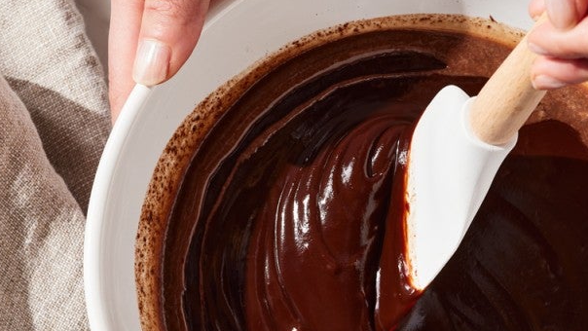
Q: What distance separates the white spatula head from the camera (cm)? Round it. Reply in plain English.
A: The z-distance from the camera to the white spatula head is 44 cm.
